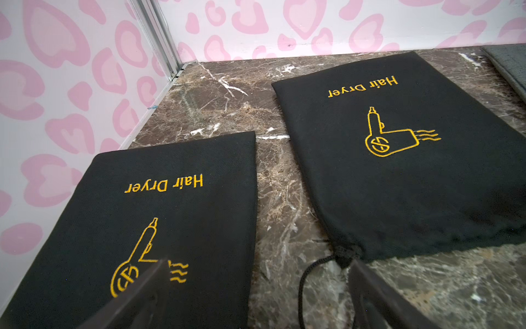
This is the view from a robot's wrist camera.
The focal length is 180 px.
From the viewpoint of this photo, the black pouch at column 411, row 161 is 178mm away.
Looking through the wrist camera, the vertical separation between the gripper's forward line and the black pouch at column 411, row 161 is 10mm up.
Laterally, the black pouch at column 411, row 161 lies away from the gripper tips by 150mm to the right.
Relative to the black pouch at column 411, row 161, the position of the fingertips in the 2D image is lower.
